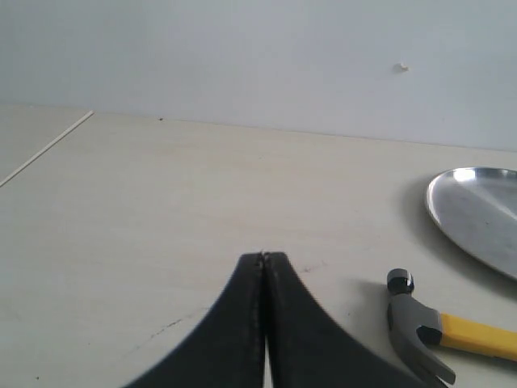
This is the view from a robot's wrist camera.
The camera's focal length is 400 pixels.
**Question:** In this wrist-cam shot, is the hammer at column 417, row 325 right of the fingers? Format: JSON
**Answer:** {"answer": true}

**Question:** how far till the fingertips are even with the hammer at column 417, row 325
[inches] Format: JSON
**Answer:** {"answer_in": 5.9}

